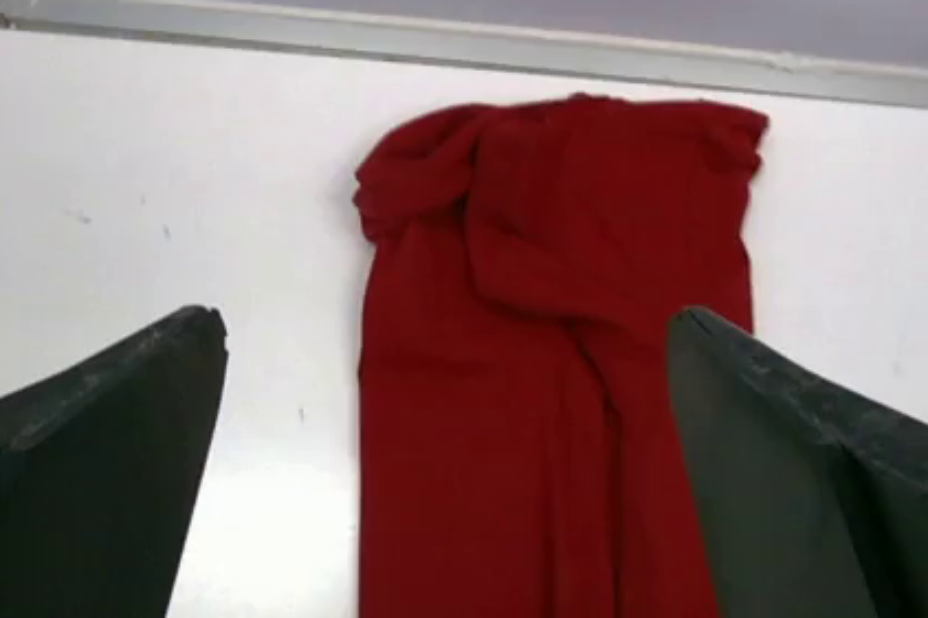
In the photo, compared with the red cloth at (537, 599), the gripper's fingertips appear higher.
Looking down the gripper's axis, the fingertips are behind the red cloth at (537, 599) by 5 cm.
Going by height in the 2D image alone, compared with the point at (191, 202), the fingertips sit lower.
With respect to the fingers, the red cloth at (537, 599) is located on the right.
